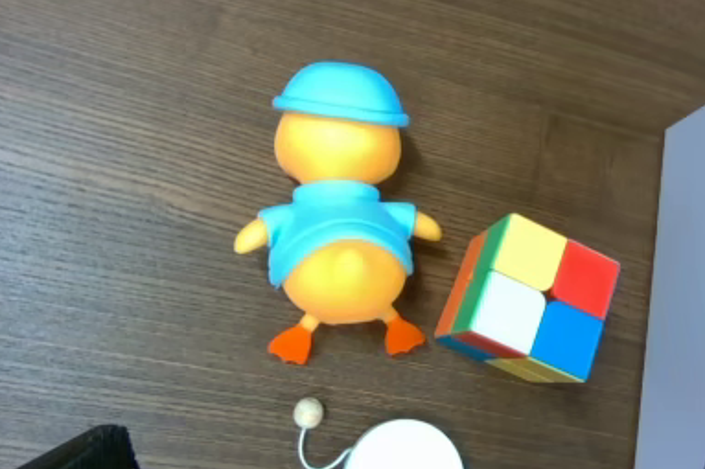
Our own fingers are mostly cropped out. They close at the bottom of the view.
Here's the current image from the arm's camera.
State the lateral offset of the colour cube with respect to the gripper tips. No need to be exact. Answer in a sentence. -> The horizontal offset in the image from the tool tip to the colour cube is 4 centimeters to the right.
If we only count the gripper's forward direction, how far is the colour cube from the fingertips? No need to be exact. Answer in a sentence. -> Moving straight along its axis, the tool tip reaches the level of the colour cube after 12 centimeters.
